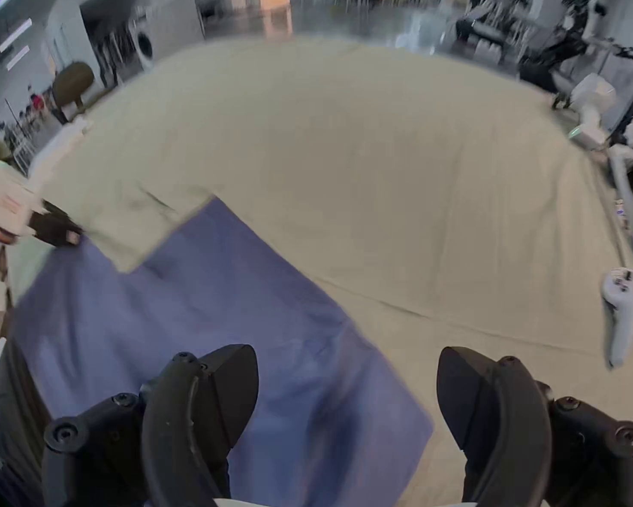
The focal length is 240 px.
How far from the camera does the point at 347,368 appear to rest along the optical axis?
0.562 feet

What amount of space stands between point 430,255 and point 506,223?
11.2 centimetres

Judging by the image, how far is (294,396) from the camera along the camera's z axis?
0.166 metres

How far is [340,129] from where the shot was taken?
300 mm

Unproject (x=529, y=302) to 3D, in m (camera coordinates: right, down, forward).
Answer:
(0.205, 0.052, 0.172)

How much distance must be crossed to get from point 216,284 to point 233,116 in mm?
278

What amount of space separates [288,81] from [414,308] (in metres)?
0.443

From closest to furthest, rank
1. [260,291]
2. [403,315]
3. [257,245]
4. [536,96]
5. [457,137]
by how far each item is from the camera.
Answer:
[403,315] → [260,291] → [257,245] → [457,137] → [536,96]

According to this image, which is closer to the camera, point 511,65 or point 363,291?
point 363,291

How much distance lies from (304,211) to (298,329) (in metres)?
0.113

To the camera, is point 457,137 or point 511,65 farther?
point 511,65

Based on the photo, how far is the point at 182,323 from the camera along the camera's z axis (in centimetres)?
19.8

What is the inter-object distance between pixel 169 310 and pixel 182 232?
0.277ft

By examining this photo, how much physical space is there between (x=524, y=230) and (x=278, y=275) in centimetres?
27.1

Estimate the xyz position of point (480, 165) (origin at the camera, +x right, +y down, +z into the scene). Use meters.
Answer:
(0.212, -0.115, 0.255)

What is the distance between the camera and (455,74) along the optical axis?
404mm

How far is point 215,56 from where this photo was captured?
555mm

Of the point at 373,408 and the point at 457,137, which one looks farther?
the point at 457,137

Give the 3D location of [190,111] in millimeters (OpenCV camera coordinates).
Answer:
(-246, -257, 371)

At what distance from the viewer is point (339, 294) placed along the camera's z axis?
0.654ft

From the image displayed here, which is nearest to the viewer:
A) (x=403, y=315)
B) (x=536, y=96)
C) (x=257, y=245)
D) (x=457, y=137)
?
(x=403, y=315)

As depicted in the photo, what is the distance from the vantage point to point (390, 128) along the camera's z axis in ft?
0.972

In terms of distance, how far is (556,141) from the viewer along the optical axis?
283mm
